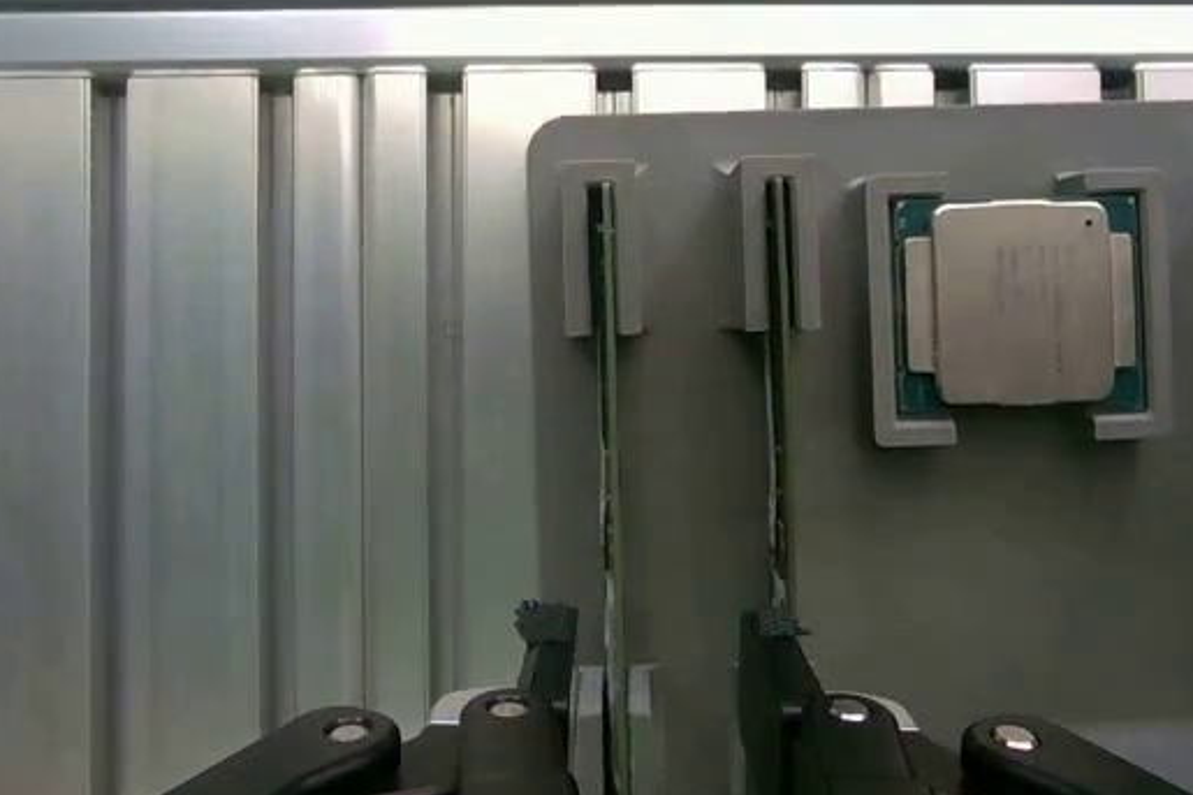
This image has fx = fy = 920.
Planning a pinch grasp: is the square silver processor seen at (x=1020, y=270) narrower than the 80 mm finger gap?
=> Yes
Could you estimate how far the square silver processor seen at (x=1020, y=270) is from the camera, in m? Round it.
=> 0.19 m
